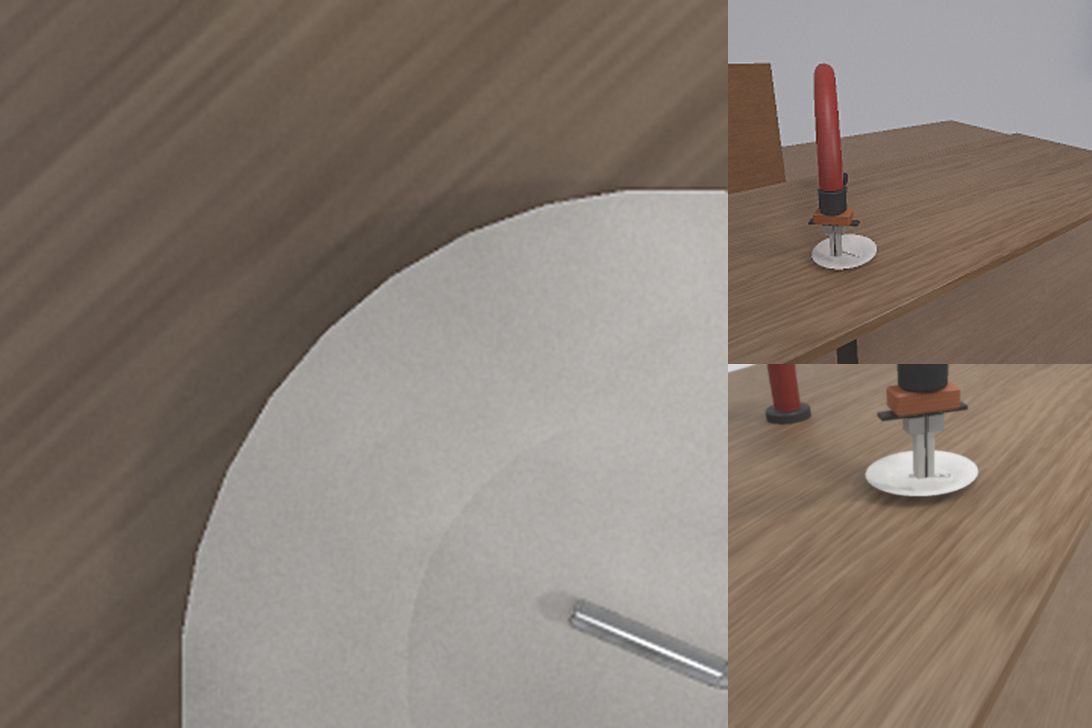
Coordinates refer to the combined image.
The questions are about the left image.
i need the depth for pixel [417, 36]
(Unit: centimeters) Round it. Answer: Estimated at 19 cm.
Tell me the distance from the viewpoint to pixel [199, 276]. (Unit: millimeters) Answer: Pixel [199, 276] sits about 191 mm away.
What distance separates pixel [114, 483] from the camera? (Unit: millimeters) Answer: Around 189 mm.
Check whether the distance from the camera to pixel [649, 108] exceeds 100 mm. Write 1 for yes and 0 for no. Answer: 1
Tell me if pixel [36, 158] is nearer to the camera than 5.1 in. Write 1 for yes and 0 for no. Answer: 0
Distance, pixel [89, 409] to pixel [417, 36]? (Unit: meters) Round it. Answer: About 0.09 m.
